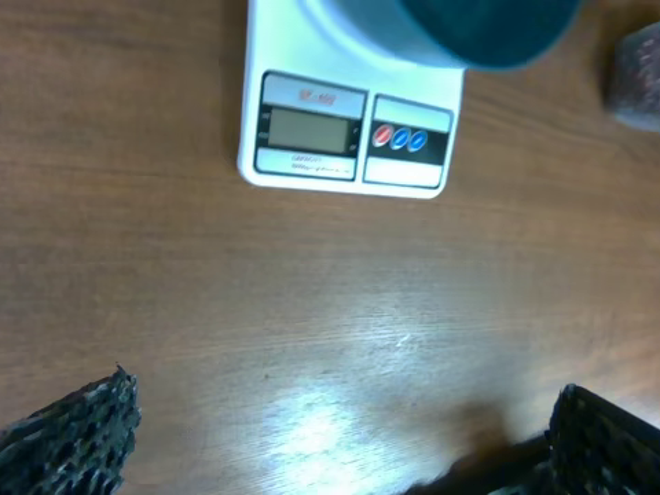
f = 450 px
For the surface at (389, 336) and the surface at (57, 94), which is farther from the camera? The surface at (389, 336) lies farther out.
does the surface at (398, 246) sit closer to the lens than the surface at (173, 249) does No
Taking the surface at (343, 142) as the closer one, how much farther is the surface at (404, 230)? 5.7 cm, approximately.
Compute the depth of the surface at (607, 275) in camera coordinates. Looks like 48.4 cm.
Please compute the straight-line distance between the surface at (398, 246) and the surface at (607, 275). Estimated: 30.4 cm.
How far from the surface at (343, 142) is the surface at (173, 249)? It comes to 11.8 cm.
